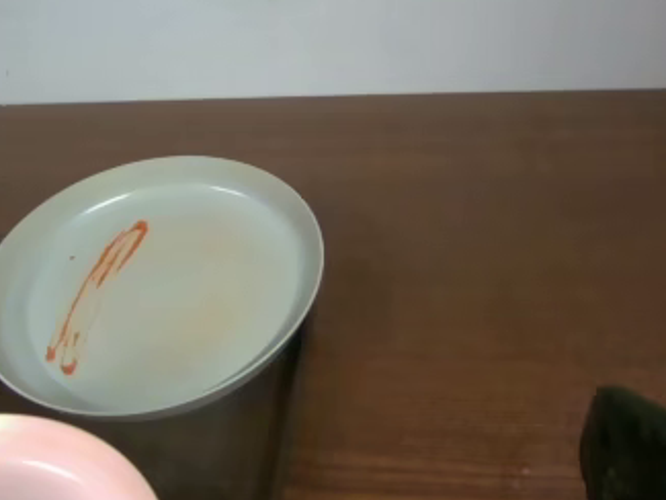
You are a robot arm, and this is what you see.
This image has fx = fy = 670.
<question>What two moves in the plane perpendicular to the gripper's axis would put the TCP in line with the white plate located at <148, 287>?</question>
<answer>Shift 0.067 m left and 0.149 m down.</answer>
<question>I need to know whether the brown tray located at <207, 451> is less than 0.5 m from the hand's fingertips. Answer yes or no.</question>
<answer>Yes</answer>
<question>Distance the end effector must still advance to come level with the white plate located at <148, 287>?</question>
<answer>0.249 m from the fingertips.</answer>
